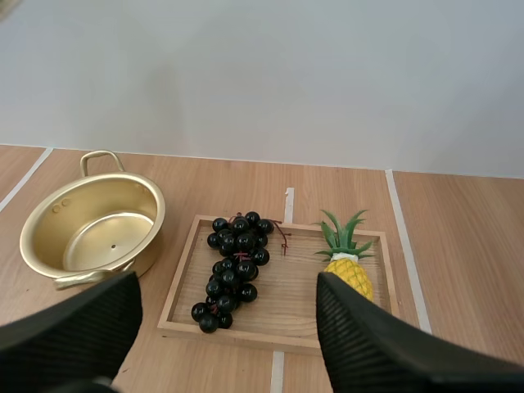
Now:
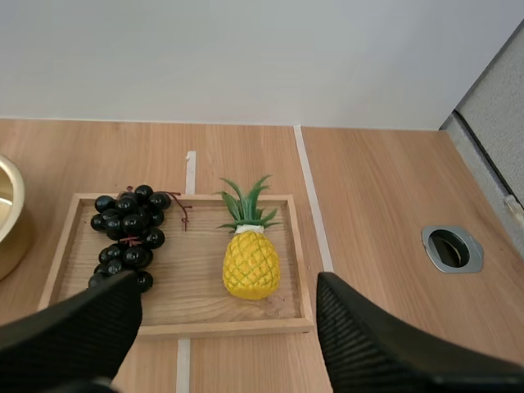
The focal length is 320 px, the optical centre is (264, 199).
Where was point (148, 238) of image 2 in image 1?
[256, 256]
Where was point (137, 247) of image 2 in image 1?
[247, 261]
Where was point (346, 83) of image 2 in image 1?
[441, 130]
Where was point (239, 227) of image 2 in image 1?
[335, 254]
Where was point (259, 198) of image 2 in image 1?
[354, 231]
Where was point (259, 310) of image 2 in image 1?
hidden
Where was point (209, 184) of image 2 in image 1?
[305, 217]
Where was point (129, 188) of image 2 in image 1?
[239, 214]
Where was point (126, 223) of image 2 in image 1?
[240, 240]
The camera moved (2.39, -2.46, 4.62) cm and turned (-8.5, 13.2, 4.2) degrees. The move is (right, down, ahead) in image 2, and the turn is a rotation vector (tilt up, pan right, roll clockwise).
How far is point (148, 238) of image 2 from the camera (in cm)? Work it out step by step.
Same point in image 1: (256, 256)
Lens distortion: small
With the camera's turn undone = (256, 256) rotated by (8.5, -13.2, -4.2) degrees = (184, 212)
Parallax in x = 184 − 148 = 36 px
Pixels from centre = 184 − 264 = -80 px
Depth = (focal length × move right − pixels from centre × move ahead) / parallax = (320 × 2.39 − (-80) × 4.62) / 36 = (764.8 − (-369.6)) / 36 = 1134.4 / 36 = 31.5 cm
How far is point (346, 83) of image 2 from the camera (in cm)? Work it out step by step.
Same point in image 1: (441, 130)
Lens distortion: small
With the camera's turn undone = (441, 130) rotated by (8.5, -13.2, -4.2) degrees = (353, 77)
Parallax in x = 353 − 346 = 7 px, too small to triangulate
Estimated depth ≈ 45.0 cm
